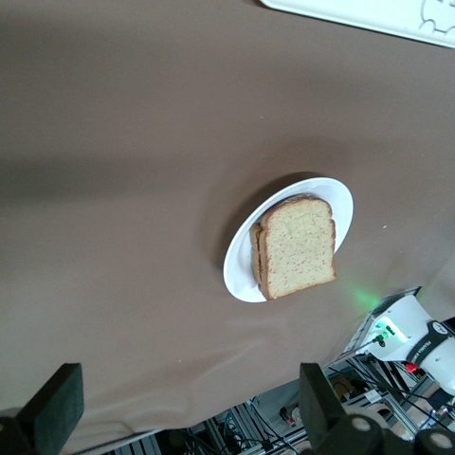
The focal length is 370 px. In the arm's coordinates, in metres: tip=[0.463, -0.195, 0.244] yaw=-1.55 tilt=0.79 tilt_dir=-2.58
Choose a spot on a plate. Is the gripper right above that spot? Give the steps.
Plate: pixel (237, 274)
Spot straight below the gripper: (73, 136)
Gap right in the image ~ 0.162 m
Gap up in the image ~ -0.252 m
Image right, in the arm's axes = (cos(yaw), sin(yaw)) = (cos(-1.55), sin(-1.55)) = (0.021, -1.000)
Image up, in the arm's axes = (-sin(yaw), cos(yaw)) = (1.000, 0.021)
Move = gap right * image right + gap up * image up = 0.162 * (0.021, -1.000) + (-0.252) * (1.000, 0.021) = (-0.249, -0.167) m
New position = tip + move = (0.463, -0.195) + (-0.249, -0.167) = (0.214, -0.362) m
Length of the move = sqrt((-0.249)**2 + (-0.167)**2) = 0.300 m
Lined up (within 0.02 m)? 0.300 >= 0.02, so no
